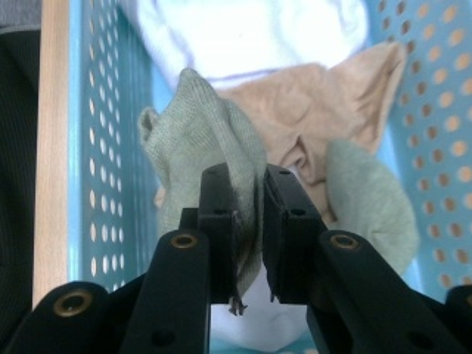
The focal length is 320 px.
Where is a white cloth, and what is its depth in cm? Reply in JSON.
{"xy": [236, 40], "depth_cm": 23.1}
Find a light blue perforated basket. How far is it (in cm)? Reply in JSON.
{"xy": [453, 148], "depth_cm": 18.4}
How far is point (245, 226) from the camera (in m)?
0.095
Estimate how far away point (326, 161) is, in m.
0.197
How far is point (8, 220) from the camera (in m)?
0.224
